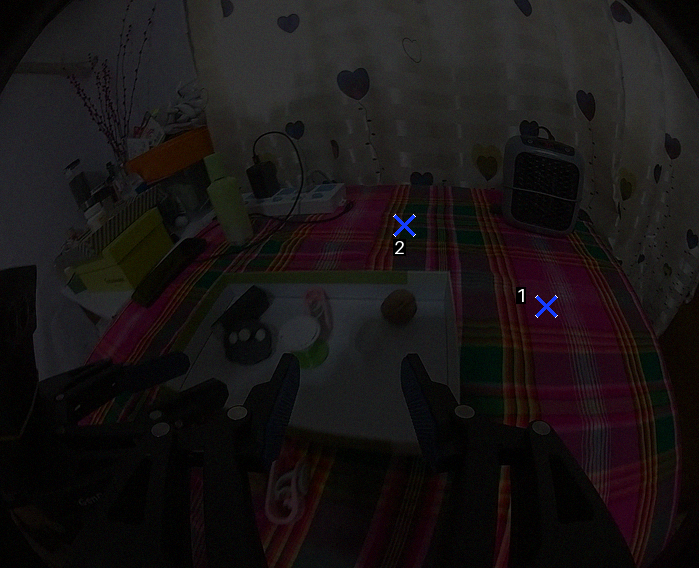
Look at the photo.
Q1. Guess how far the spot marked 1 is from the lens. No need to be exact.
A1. 21 cm.

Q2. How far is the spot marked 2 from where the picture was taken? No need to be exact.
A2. About 36 cm from the camera.

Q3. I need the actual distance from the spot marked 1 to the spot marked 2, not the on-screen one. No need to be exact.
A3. About 22 cm.

